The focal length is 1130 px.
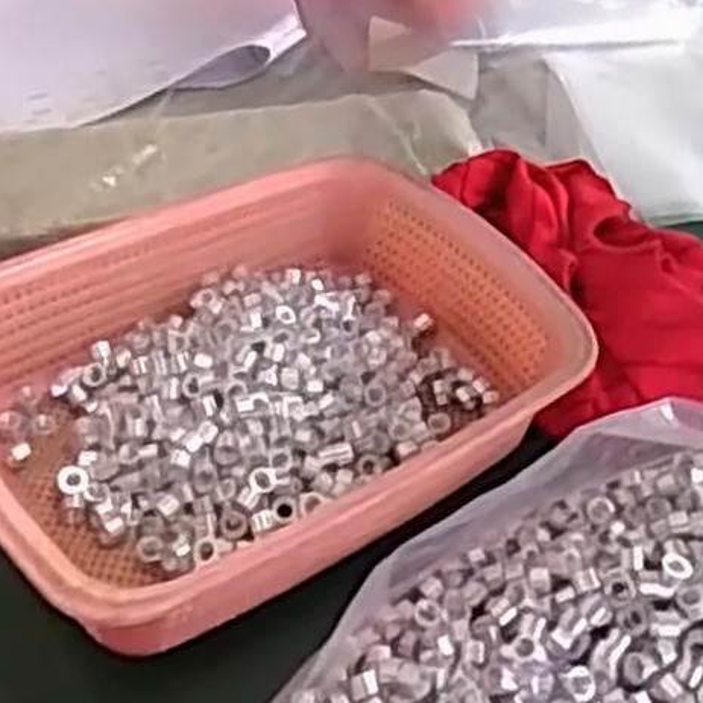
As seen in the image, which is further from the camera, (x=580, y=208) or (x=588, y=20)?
(x=588, y=20)

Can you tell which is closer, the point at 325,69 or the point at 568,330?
the point at 568,330

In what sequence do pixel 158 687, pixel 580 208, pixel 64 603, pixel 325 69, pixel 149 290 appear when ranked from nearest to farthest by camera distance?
pixel 64 603
pixel 158 687
pixel 149 290
pixel 580 208
pixel 325 69

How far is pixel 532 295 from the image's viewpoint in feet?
1.92

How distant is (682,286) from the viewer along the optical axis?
0.63 metres

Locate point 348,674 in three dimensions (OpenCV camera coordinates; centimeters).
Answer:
(-0.1, 12.5, 47.2)

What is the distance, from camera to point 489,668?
47.2 cm

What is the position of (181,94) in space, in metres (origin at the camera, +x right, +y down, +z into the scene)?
(-0.129, -0.194, 0.838)

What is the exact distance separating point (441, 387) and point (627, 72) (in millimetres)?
436

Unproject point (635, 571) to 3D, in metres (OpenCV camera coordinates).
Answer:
(0.119, 0.090, 0.490)

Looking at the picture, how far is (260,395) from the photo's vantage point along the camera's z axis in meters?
0.56

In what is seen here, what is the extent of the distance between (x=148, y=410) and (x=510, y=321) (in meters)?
0.19

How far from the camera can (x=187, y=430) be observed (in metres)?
0.55

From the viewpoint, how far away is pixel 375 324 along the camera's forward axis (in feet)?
2.08

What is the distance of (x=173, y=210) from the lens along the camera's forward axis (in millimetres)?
610

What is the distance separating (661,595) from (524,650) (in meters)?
0.06

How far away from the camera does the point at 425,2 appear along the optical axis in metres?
0.94

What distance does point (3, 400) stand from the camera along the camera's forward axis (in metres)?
0.58

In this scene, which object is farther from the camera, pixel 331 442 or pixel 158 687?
pixel 331 442

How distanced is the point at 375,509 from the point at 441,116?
35.5cm

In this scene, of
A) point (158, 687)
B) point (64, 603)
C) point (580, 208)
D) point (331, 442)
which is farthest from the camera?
point (580, 208)

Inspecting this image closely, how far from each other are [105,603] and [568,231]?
374 mm

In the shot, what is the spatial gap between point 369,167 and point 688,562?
0.28 meters
